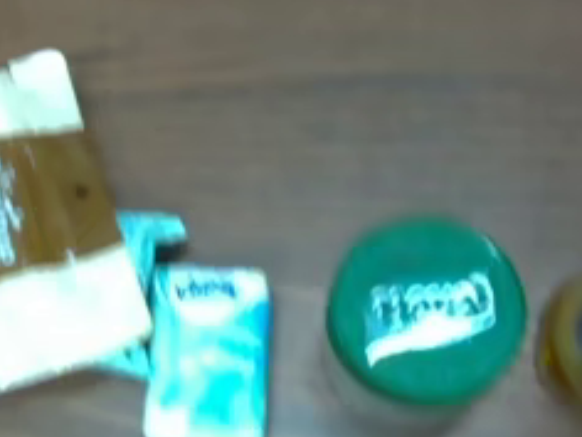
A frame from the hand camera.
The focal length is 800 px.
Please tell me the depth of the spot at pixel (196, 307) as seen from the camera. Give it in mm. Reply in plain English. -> The spot at pixel (196, 307) is at a depth of 344 mm.
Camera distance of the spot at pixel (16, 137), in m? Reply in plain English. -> The spot at pixel (16, 137) is at a depth of 0.359 m.
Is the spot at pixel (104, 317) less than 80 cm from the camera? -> yes
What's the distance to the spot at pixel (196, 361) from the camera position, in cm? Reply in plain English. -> The spot at pixel (196, 361) lies at roughly 33.8 cm from the camera.
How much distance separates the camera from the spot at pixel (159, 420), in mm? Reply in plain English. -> Relative to the camera, the spot at pixel (159, 420) sits at a depth of 328 mm.
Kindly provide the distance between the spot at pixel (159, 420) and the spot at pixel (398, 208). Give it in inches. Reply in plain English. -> The actual distance between the spot at pixel (159, 420) and the spot at pixel (398, 208) is close to 5.9 in.
